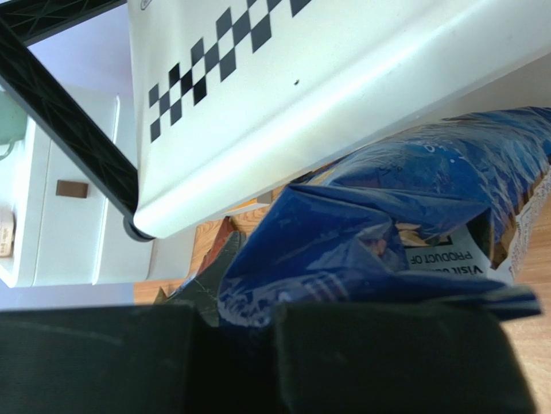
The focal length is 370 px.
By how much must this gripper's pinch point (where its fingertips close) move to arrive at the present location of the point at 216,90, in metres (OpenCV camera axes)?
(-0.018, -0.073, 0.028)

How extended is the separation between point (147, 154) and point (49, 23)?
0.123 m

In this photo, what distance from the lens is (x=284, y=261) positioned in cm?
8.3

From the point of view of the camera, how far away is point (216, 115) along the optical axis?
17.5cm

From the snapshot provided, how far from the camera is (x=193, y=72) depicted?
0.637ft

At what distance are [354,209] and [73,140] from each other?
19.5 cm

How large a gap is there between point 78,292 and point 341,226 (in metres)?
0.784

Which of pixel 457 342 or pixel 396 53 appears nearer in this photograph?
pixel 457 342

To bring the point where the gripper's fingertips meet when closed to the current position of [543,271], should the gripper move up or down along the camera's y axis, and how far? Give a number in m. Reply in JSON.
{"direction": "down", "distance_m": 0.028}

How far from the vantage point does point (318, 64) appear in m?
0.133

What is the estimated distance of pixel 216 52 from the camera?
182 millimetres

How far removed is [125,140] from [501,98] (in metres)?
0.431

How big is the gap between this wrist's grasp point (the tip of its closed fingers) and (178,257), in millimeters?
464

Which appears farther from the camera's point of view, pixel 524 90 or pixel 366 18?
pixel 524 90

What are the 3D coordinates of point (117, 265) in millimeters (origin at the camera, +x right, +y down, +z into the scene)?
(-228, 85, 520)

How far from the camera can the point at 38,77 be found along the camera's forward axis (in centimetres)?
21.6

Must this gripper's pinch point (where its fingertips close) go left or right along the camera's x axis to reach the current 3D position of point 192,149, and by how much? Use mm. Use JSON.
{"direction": "left", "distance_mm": 33}

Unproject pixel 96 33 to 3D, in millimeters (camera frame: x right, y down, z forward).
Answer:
(-325, -313, 645)

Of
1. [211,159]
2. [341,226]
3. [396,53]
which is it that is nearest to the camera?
[341,226]

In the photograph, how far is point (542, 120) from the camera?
8.90 inches

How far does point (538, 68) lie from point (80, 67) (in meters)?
0.668

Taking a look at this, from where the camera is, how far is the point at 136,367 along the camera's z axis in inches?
1.21

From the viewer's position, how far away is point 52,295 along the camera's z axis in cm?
69.5

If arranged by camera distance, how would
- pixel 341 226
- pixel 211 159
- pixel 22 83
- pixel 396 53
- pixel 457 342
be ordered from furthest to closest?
pixel 22 83
pixel 211 159
pixel 396 53
pixel 341 226
pixel 457 342

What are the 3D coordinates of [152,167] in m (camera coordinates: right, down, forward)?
(-0.074, -0.024, 0.217)

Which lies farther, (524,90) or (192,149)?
(524,90)
